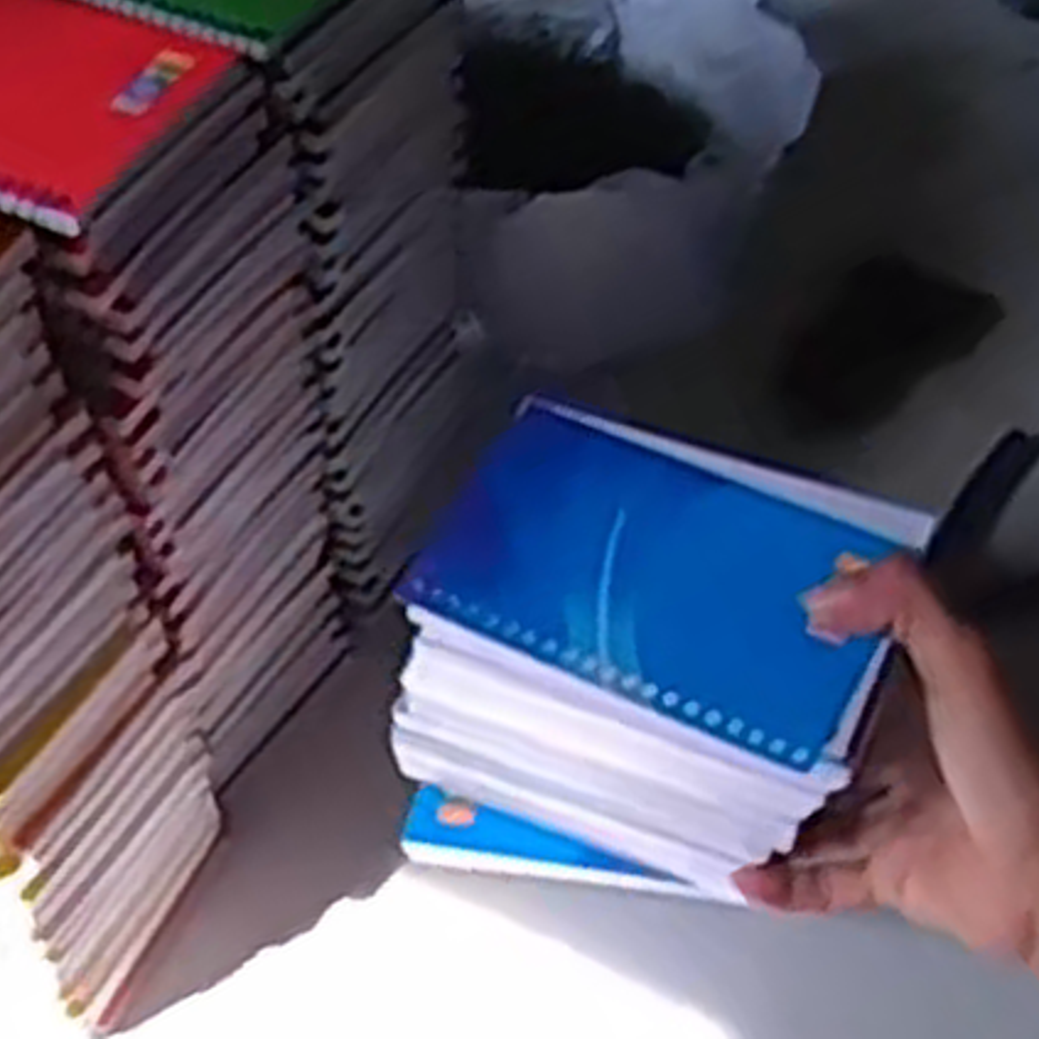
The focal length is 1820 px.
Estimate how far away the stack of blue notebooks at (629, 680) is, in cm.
56.1
